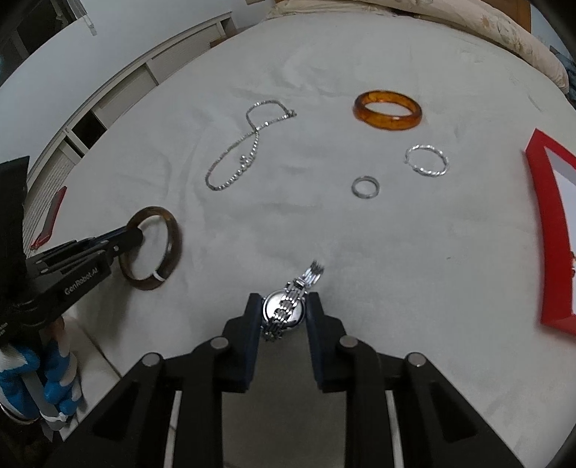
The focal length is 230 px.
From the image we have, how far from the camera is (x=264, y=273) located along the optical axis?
14.7 centimetres

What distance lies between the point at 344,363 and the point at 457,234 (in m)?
0.124

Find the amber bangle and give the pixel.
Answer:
(388, 111)

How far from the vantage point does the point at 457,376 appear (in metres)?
0.085

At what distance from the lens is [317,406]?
0.327 feet

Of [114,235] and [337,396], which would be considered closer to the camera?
[337,396]

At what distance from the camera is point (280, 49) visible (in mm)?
401

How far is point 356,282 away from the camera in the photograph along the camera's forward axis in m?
0.131

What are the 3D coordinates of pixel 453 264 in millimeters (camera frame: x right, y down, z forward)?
(107, 19, 119)

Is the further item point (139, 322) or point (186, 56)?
point (186, 56)

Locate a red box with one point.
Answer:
(547, 228)

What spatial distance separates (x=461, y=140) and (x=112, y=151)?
0.589 m

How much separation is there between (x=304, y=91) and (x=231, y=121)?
10.3 cm

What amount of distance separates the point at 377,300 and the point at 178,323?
0.446 ft

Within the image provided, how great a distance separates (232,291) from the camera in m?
0.146

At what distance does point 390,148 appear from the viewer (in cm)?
17.5

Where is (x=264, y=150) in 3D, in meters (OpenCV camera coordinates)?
(-0.022, -0.080, 0.208)

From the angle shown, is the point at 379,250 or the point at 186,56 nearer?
the point at 379,250

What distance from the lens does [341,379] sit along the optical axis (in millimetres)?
61
